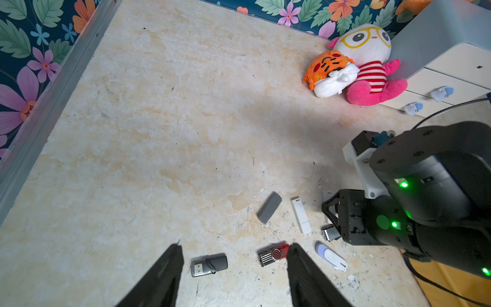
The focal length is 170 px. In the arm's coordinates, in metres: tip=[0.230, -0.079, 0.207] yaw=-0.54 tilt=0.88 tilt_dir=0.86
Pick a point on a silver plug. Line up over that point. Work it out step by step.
Silver plug: at (209, 265)
Spot straight below the gripper: (214, 236)
Error right in the image ≈ -0.006 m
Error up in the image ≈ -0.035 m
Image right, in the arm's axes = (cos(yaw), sin(yaw)) = (cos(-0.54), sin(-0.54)) = (0.858, -0.514)
Image up, in the arm's axes = (-sin(yaw), cos(yaw)) = (0.514, 0.858)
Move = error right × image right + error up × image up = -0.006 × (0.858, -0.514) + (-0.035) × (0.514, 0.858) = (-0.023, -0.027) m
New position = tip + move = (0.230, -0.079) + (-0.023, -0.027) = (0.207, -0.106) m
Length of the move = √((-0.023)² + (-0.027)²) = 0.035 m
Lined up to begin with (within 0.02 m)? 0.035 ≥ 0.02, so no
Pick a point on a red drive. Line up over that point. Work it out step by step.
Red drive: at (273, 254)
Spot straight below the gripper: (214, 236)
Error right in the image ≈ 0.095 m
Error up in the image ≈ -0.025 m
Image right, in the arm's axes = (cos(yaw), sin(yaw)) = (cos(-0.54), sin(-0.54)) = (0.858, -0.514)
Image up, in the arm's axes = (-sin(yaw), cos(yaw)) = (0.514, 0.858)
Move = error right × image right + error up × image up = 0.095 × (0.858, -0.514) + (-0.025) × (0.514, 0.858) = (0.069, -0.070) m
New position = tip + move = (0.230, -0.079) + (0.069, -0.070) = (0.299, -0.149) m
Length of the move = √(0.069² + (-0.070)²) = 0.098 m
Lined up to begin with (within 0.02 m)? 0.098 ≥ 0.02, so no
